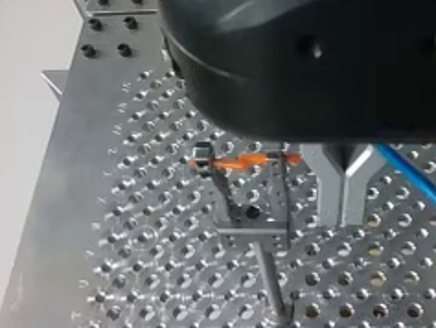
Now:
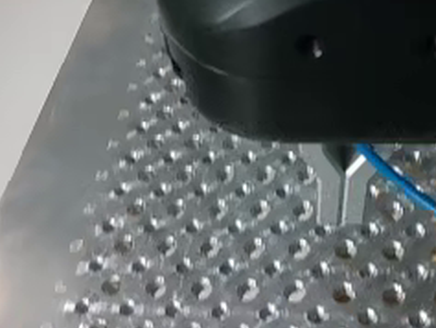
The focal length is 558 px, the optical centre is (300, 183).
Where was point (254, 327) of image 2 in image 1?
out of view
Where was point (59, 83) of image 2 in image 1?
[23, 248]
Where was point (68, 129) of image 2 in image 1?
[36, 299]
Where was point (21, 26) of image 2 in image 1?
out of view
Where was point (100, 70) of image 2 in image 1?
[59, 234]
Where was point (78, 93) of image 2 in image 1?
[41, 259]
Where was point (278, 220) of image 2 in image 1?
out of view
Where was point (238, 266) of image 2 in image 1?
out of view
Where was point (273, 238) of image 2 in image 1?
out of view
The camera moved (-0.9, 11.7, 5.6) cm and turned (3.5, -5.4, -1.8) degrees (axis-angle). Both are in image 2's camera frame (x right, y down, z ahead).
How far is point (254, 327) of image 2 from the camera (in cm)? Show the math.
In image 1: out of view, so can't triangulate
Depth by eye: about 22.4 cm
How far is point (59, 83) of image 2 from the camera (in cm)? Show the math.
In image 1: (23, 248)
Lens distortion: small
Corrected for the turn = (23, 248) rotated by (-3.5, 5.4, 1.8) degrees = (81, 272)
Parallax in y = 272 - 83 = 189 px
Pixels from centre = 272 - 183 = 89 px
Depth = (focal length * move down - pixels from centre * move ahead) / parallax = (558 * 11.7 - 89 * 5.6) / 189 = (6528.6 - 498.4) / 189 = 6030.2 / 189 = 31.9 cm
